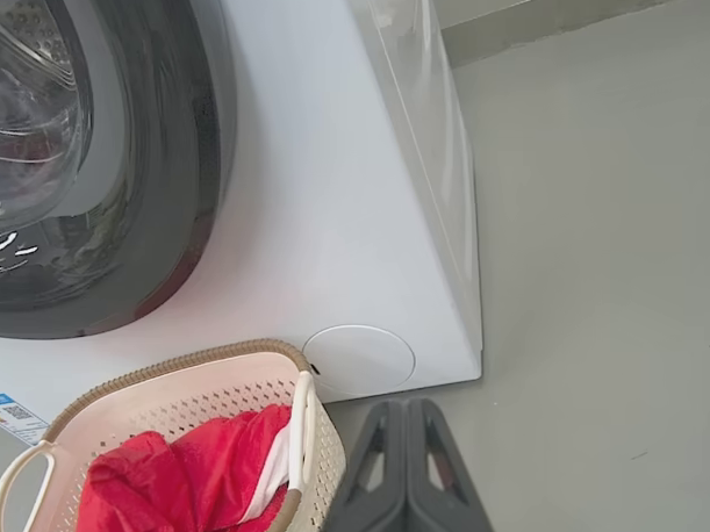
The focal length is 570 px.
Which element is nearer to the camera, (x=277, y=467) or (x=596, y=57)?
(x=277, y=467)

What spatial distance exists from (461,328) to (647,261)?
0.746ft

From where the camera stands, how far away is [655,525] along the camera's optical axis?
1.191 ft

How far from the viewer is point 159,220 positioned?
37.5 cm

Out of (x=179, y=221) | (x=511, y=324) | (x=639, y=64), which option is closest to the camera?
(x=179, y=221)

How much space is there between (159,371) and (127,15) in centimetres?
32.0

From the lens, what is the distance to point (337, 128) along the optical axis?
35.3 centimetres

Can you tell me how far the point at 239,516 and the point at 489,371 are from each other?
254 mm

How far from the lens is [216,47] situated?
0.310 meters

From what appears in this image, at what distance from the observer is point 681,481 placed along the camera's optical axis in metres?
0.378

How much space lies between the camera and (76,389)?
58.3cm

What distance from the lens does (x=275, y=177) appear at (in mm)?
382

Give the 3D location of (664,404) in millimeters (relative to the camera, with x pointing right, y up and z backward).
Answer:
(245, -110, -427)

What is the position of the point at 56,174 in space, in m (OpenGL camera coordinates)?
(-0.205, 0.062, -0.411)

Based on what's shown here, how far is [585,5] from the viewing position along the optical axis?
883 mm

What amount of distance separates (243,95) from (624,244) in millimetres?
417

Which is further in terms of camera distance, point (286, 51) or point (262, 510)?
point (262, 510)

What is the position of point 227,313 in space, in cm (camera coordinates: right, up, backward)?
(-10.4, -4.0, -47.7)

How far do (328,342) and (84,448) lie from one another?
0.842 feet

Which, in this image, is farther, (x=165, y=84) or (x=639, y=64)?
(x=639, y=64)

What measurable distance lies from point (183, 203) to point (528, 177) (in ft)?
1.571

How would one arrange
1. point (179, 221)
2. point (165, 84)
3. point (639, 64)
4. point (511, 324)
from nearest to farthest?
point (165, 84) < point (179, 221) < point (511, 324) < point (639, 64)

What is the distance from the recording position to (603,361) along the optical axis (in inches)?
18.90
